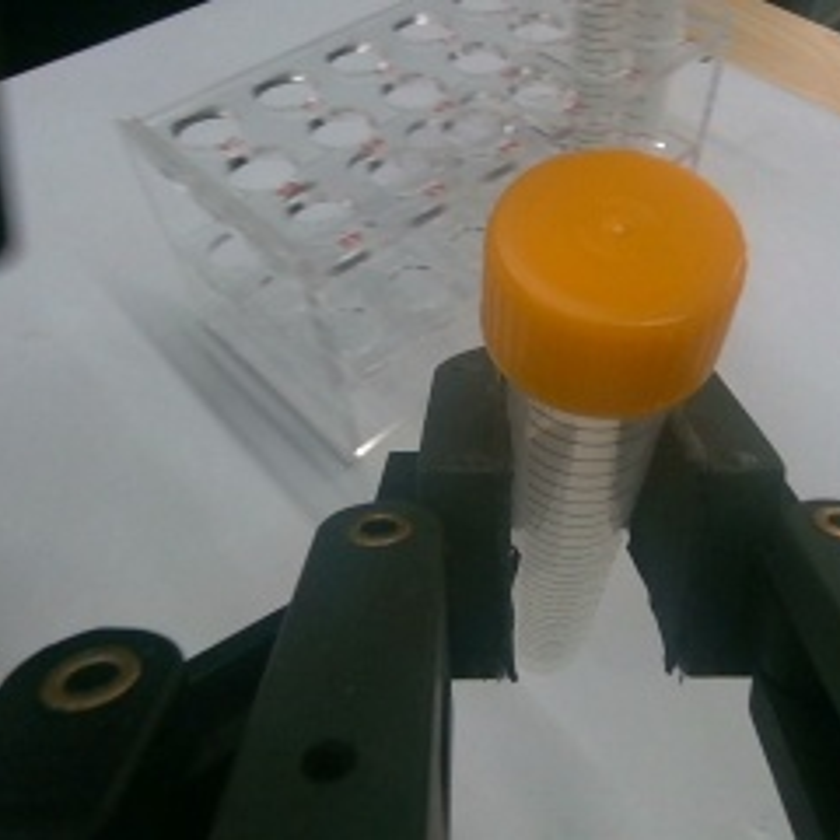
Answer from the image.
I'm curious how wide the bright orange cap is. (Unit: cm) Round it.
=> 2
